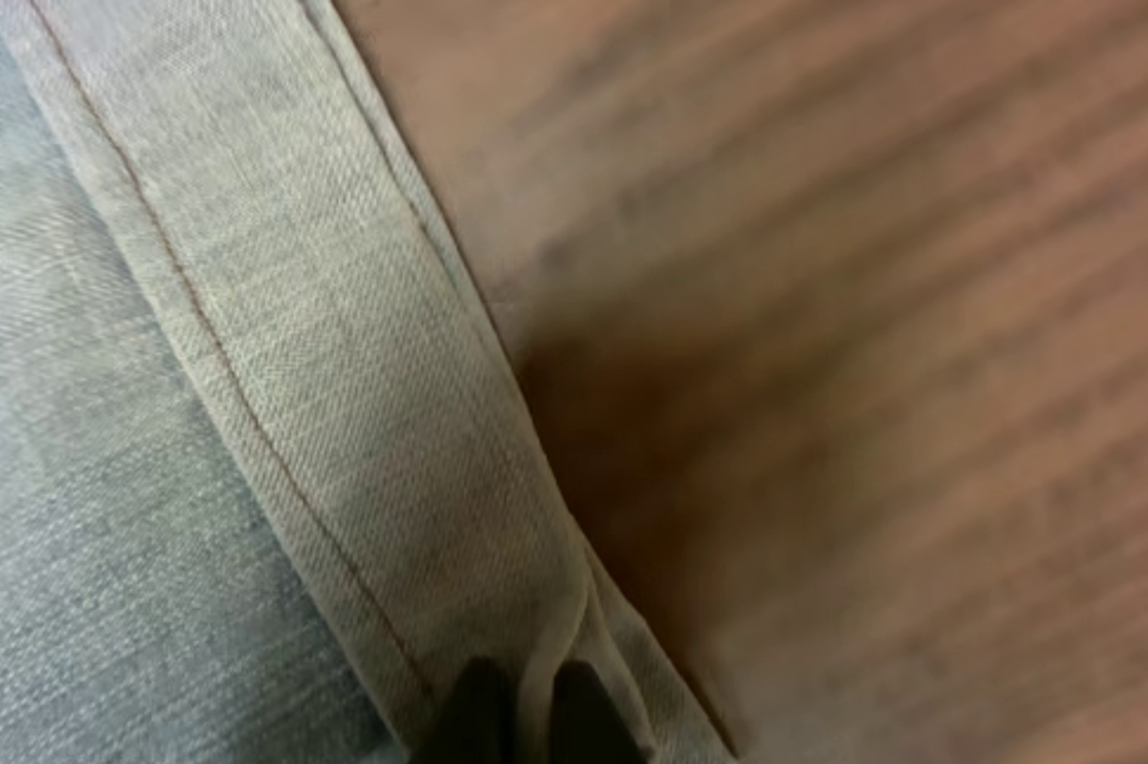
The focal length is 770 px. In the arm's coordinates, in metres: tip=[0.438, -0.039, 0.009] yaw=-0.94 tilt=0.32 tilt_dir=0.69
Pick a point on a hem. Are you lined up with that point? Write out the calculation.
Hem: pixel (368, 450)
Where the gripper would land: (525, 678)
Gap right in the picture ~ -0.023 m
Gap up in the picture ~ 0.030 m
Picture right, in the arm's axes = (cos(yaw), sin(yaw)) = (cos(-0.94), sin(-0.94)) = (0.590, -0.808)
Picture up, in the arm's axes = (-sin(yaw), cos(yaw)) = (0.808, 0.590)
Move = gap right * picture right + gap up * picture up = -0.023 * (0.590, -0.808) + 0.030 * (0.808, 0.590) = (0.011, 0.036) m
Goal = tip + move = (0.438, -0.039) + (0.011, 0.036) = (0.449, -0.003) m
Length of the move = sqrt(0.011**2 + 0.036**2) = 0.038 m
Lined up (within 0.02 m)? 0.038 >= 0.02, so no
